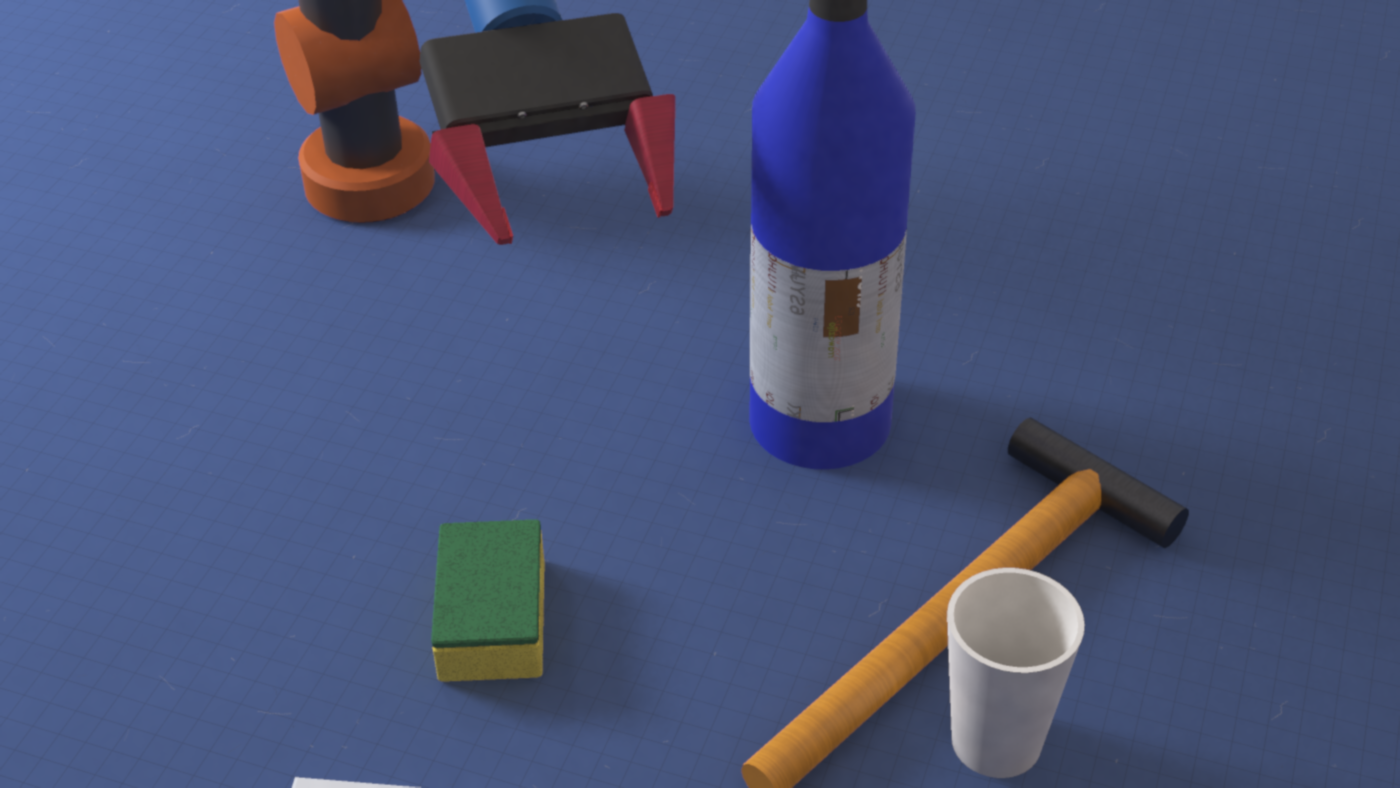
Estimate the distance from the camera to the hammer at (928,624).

103 cm

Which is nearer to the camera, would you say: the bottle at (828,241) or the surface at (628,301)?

The bottle at (828,241)

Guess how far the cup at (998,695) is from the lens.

93 cm

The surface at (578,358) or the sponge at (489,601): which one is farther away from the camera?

The surface at (578,358)

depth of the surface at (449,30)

151 cm

